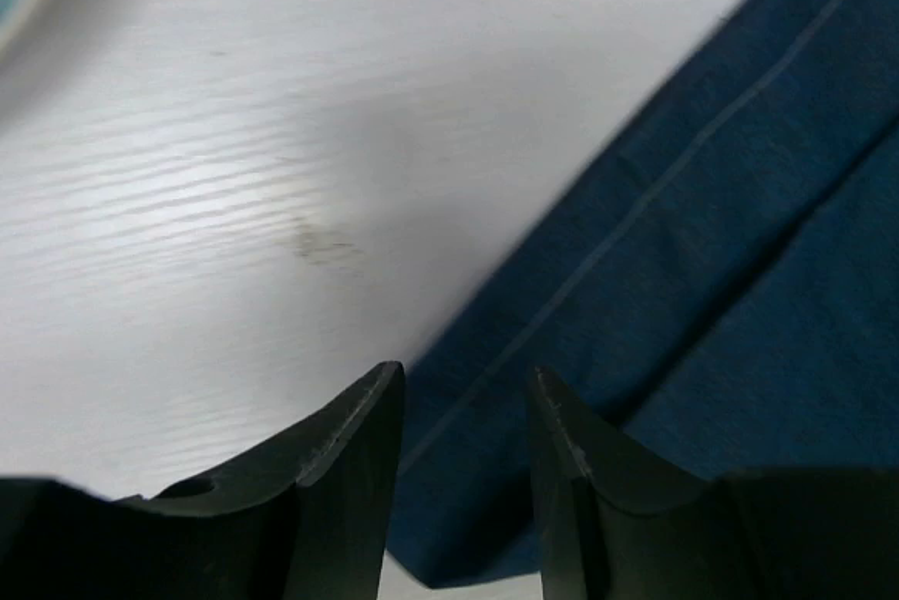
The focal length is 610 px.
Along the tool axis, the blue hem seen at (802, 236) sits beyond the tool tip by 66 mm.
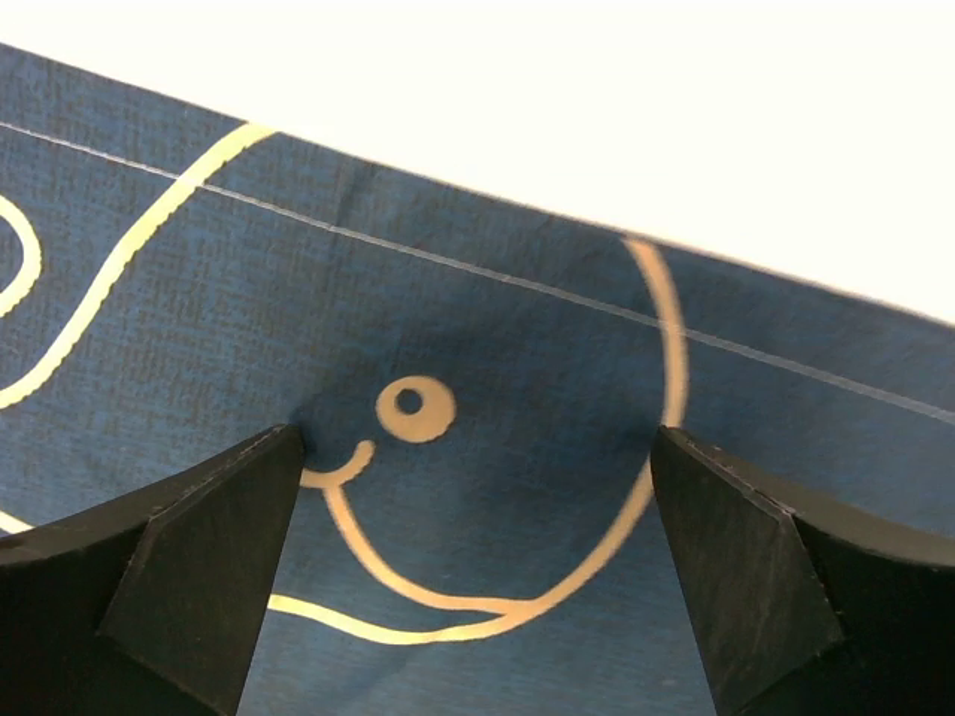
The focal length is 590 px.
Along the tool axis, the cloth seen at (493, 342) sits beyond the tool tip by 16 mm.
